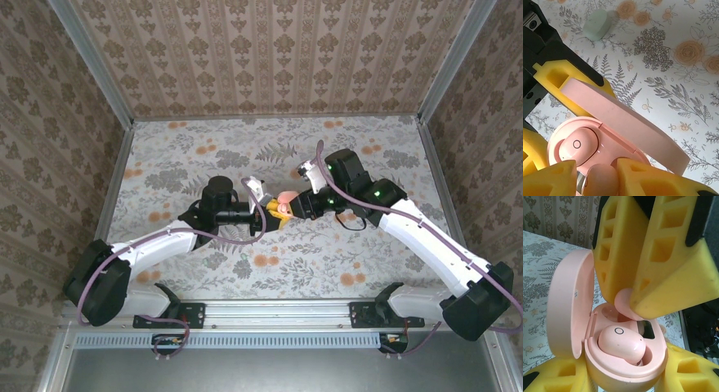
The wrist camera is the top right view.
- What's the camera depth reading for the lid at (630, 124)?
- Around 8.4 cm.
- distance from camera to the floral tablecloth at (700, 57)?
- About 31.8 cm.
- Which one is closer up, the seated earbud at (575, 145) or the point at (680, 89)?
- The seated earbud at (575, 145) is nearer.
